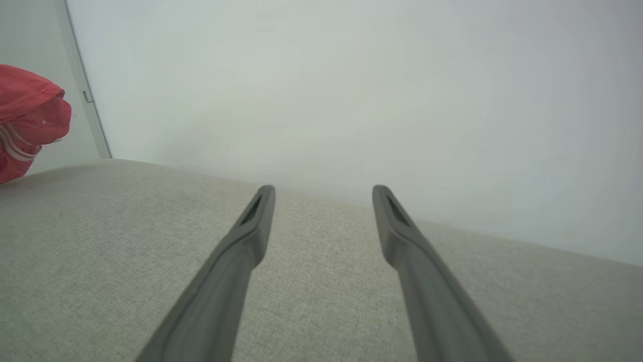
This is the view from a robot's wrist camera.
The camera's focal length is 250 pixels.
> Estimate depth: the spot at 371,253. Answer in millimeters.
About 251 millimeters
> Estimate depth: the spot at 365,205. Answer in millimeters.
About 540 millimeters
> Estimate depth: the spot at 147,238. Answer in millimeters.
About 256 millimeters
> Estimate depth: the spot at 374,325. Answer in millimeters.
About 175 millimeters
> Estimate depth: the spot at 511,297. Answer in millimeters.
About 204 millimeters
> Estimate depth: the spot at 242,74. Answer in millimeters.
About 542 millimeters
